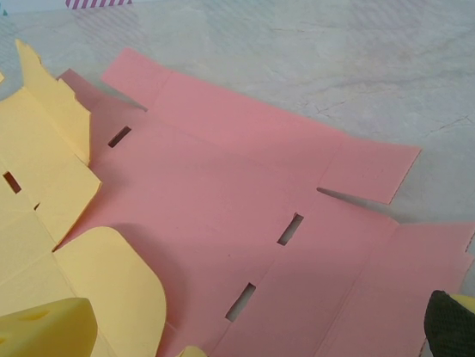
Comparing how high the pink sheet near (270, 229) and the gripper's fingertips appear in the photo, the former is higher.
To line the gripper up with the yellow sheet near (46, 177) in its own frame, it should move 6 inches to the left and 1 inch down.
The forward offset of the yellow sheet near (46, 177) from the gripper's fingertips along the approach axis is 5 inches.
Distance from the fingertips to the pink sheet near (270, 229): 4 inches.
